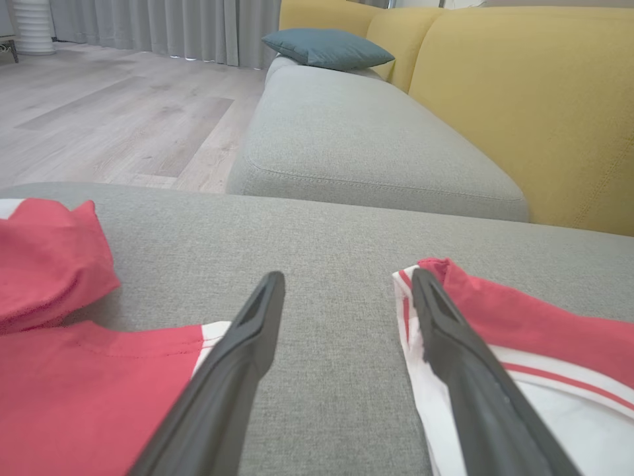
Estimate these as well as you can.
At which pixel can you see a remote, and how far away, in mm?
No remote in view.
What's the depth of the point at x=361, y=29 in this frame?
2394mm.
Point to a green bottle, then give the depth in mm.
Not in frame.
